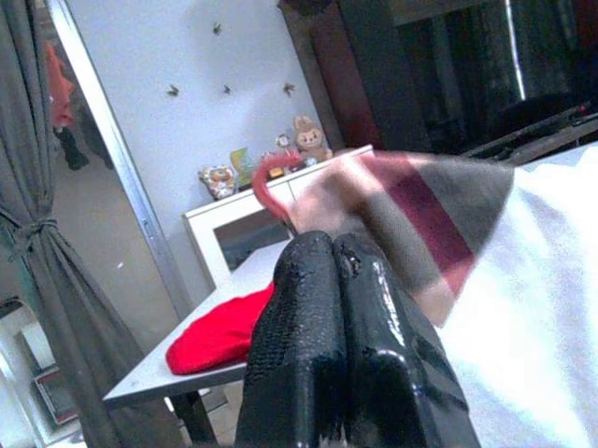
- depth reading for the surface at (x=409, y=190): 12 cm
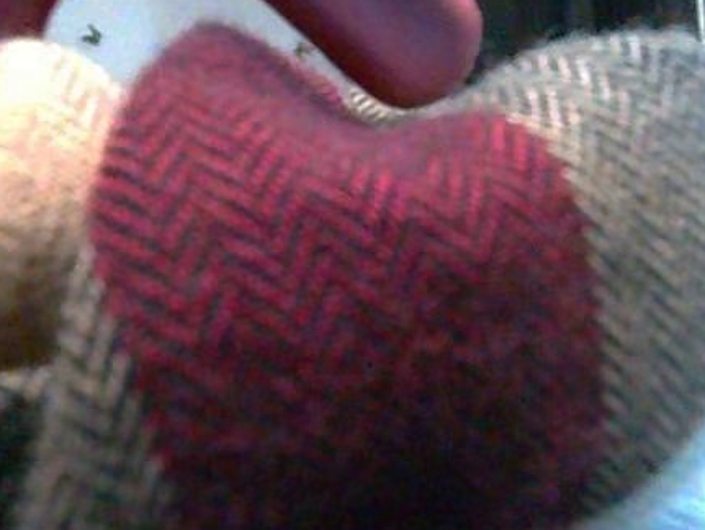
- depth reading for the surface at (x=373, y=260): 6 cm
